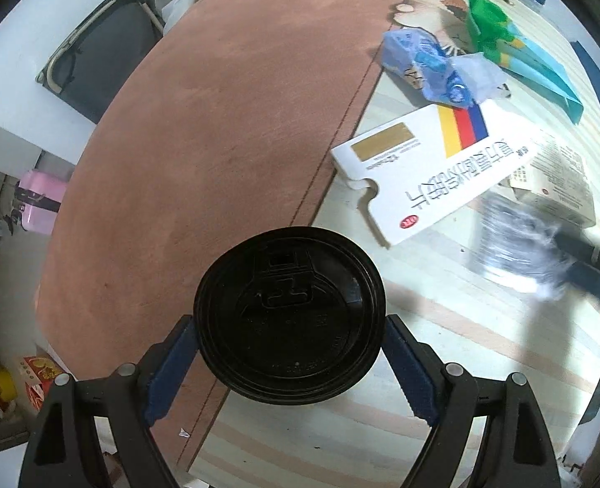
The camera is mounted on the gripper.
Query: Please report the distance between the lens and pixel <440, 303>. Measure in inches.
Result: 5.7 in
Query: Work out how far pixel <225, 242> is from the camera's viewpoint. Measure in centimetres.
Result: 16.3 cm
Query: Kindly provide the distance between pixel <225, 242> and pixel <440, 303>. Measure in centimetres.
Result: 14.7 cm
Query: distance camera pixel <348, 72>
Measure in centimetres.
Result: 17.3 cm
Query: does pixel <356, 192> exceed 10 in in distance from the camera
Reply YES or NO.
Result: NO
